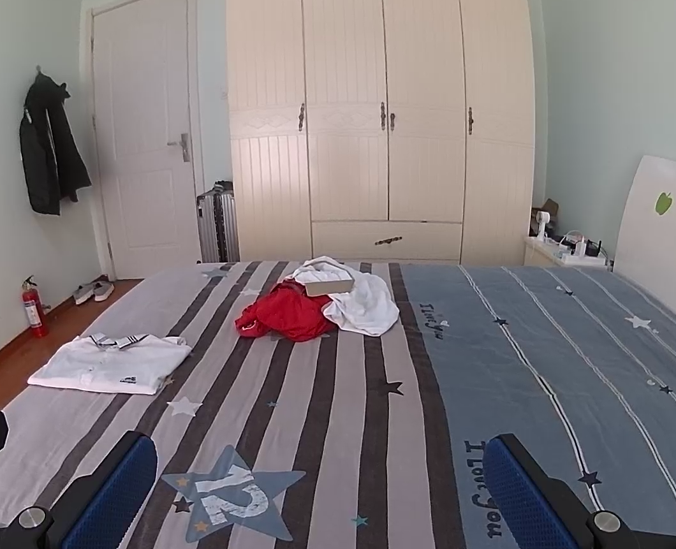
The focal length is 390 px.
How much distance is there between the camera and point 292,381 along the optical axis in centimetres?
75.9

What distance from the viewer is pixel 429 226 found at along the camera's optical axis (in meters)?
2.00

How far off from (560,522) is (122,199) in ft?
9.92

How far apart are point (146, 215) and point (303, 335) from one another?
2174 mm

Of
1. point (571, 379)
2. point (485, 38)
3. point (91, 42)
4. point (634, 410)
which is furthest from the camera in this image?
point (91, 42)

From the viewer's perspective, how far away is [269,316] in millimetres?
942

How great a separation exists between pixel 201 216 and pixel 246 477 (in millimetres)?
1867

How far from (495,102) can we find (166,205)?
7.099 feet

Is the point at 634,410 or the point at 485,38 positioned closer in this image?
the point at 634,410

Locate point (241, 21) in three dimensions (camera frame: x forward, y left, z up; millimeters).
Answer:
(1691, 468, 1320)

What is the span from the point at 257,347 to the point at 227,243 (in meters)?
1.41

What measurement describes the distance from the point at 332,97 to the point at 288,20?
488mm

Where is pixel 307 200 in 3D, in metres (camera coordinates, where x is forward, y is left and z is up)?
(1.987, 0.151, 0.378)

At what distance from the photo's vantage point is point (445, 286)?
1.23 metres

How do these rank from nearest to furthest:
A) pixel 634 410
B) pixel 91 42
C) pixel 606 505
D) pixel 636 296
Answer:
pixel 606 505 → pixel 634 410 → pixel 636 296 → pixel 91 42

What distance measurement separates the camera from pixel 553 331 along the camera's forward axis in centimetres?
93.5

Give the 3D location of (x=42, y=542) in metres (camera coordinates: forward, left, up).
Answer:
(0.048, 0.059, -0.051)

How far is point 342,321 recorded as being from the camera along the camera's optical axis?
0.96m

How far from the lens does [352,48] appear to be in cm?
173.7

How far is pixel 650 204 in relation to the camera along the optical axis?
4.030 feet

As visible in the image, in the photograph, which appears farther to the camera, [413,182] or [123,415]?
[413,182]

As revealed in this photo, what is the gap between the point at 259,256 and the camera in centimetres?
208.3

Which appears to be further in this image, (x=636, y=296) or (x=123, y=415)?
(x=636, y=296)
